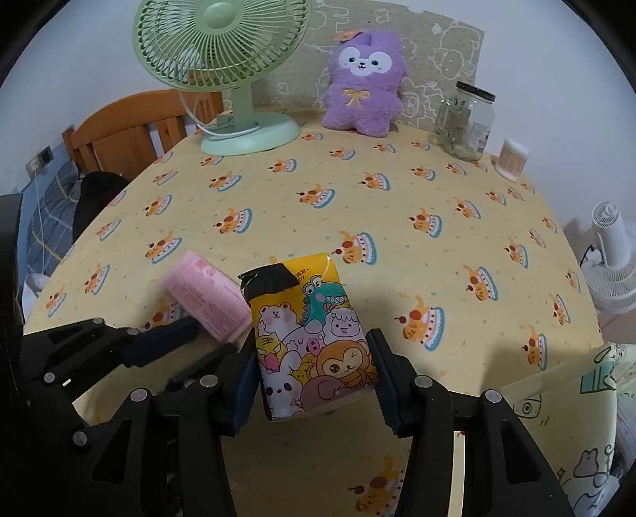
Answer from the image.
the surface at 336,357 camera distance: 9 cm
3D dist the surface at 149,121 to the surface at 305,394: 79 cm
depth difference (the surface at 426,216 farther than the surface at 204,393): 16 cm
the surface at 305,394 range from camera: 9 cm
the surface at 245,183 or the surface at 247,388 farther away: The surface at 245,183
the surface at 149,121 distance from viewpoint: 49 cm
distance the surface at 245,183 to the surface at 247,388: 24 cm
